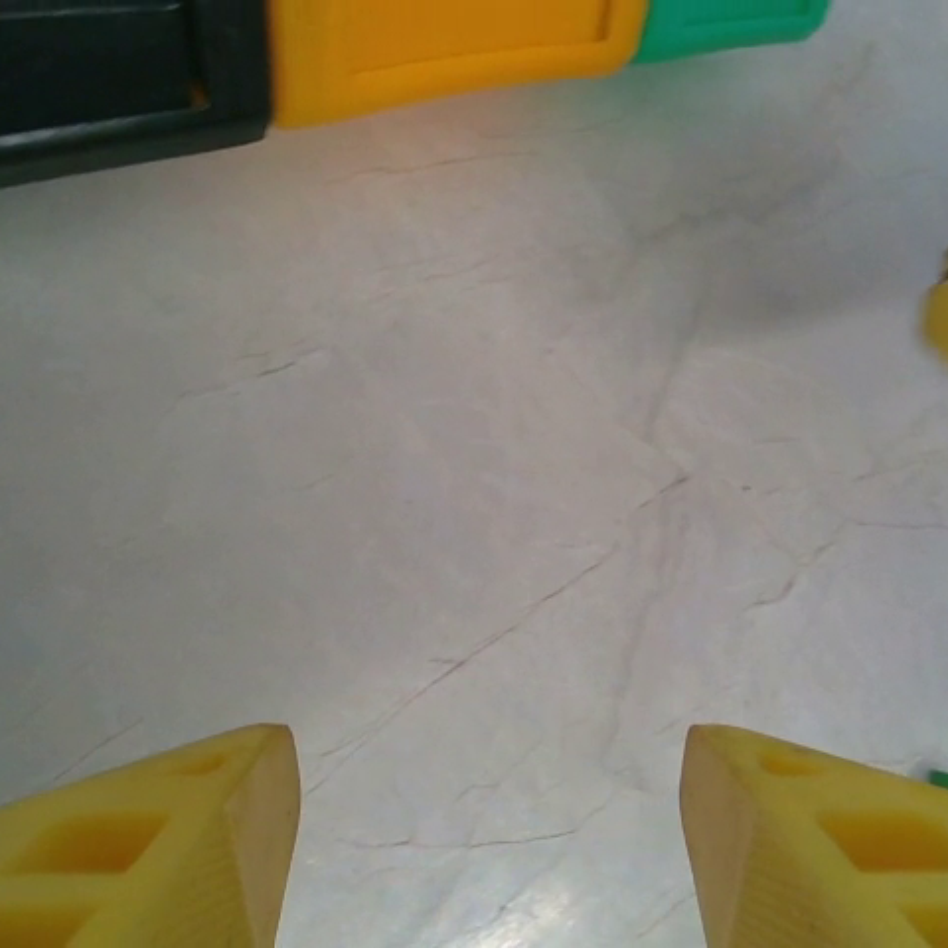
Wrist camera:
lateral correction for the yellow bin seen at (352,58) ... Left
end effector advance needed to reach the yellow bin seen at (352,58) ... 0.114 m
